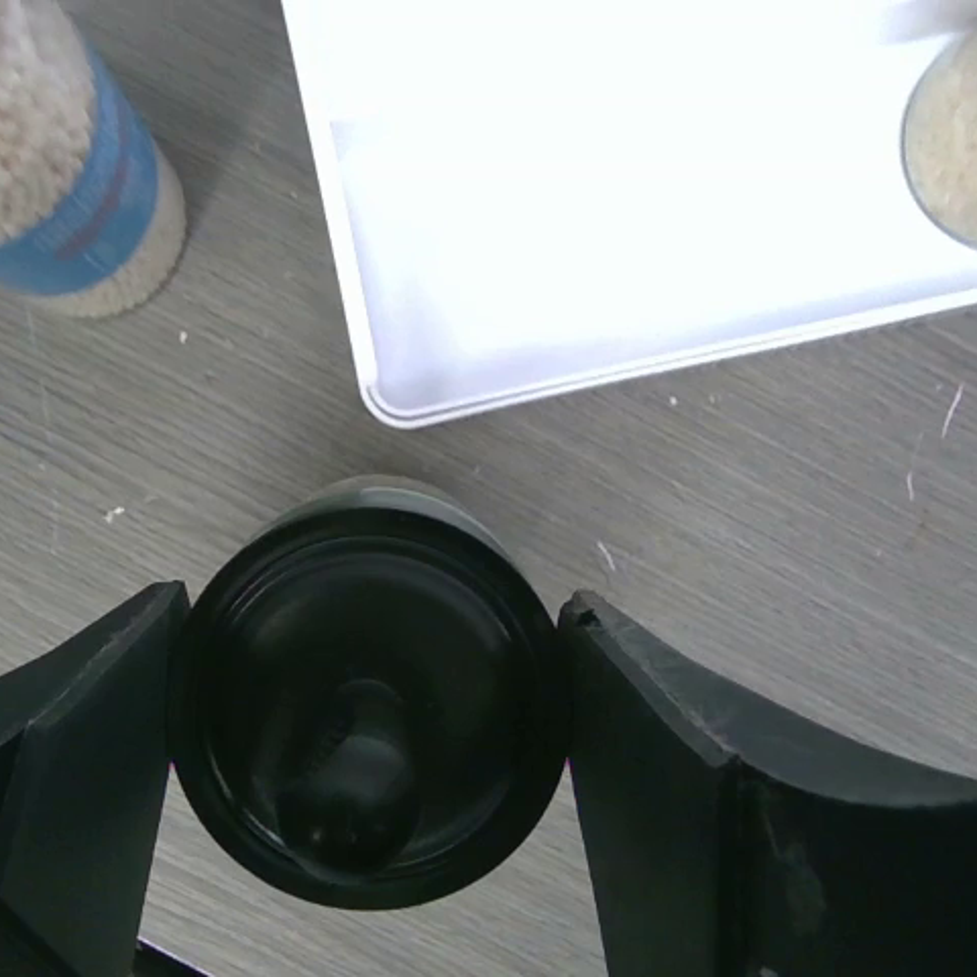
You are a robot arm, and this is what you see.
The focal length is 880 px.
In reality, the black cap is 58 mm wide.
